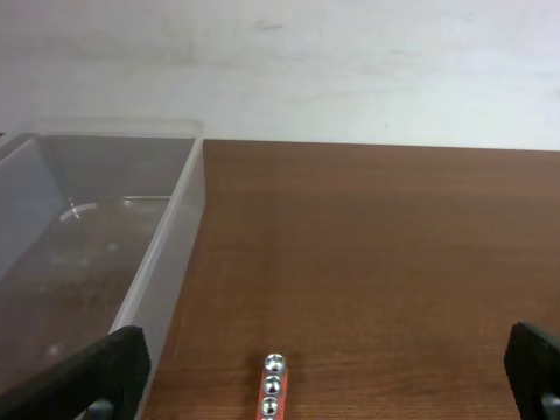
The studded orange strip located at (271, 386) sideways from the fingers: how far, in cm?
My estimate is 4.1cm to the left.

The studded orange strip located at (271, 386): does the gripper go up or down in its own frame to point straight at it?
It's down in the gripper's frame.

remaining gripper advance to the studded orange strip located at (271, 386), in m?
About 0.110m.

